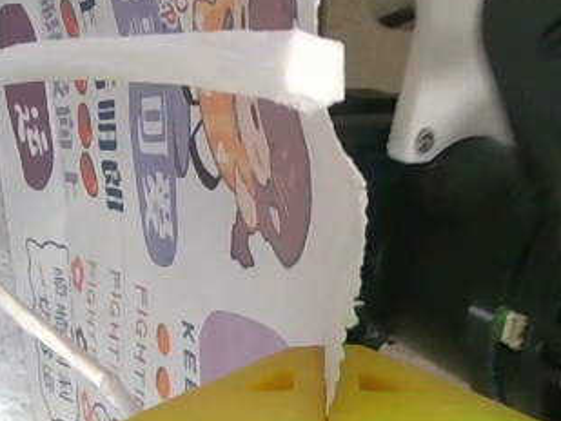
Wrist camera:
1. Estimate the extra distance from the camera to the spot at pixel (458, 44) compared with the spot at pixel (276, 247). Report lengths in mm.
About 40mm.
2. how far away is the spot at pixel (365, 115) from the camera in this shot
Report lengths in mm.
About 173mm.
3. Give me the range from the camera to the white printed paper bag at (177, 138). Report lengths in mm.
About 146mm.
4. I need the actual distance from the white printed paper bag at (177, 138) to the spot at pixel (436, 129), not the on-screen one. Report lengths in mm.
About 60mm.
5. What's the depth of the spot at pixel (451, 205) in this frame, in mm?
About 157mm.
